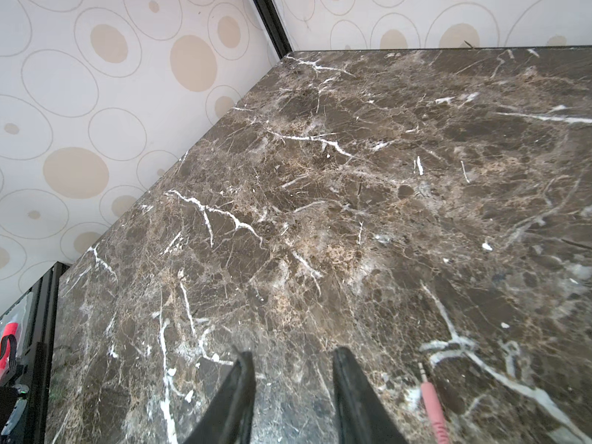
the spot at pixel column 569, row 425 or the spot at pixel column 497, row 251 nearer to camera the spot at pixel column 569, row 425
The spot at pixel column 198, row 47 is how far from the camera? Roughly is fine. 56cm
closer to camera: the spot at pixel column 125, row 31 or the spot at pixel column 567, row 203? the spot at pixel column 567, row 203
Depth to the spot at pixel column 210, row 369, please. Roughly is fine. 25cm
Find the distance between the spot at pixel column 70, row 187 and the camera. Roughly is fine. 52cm
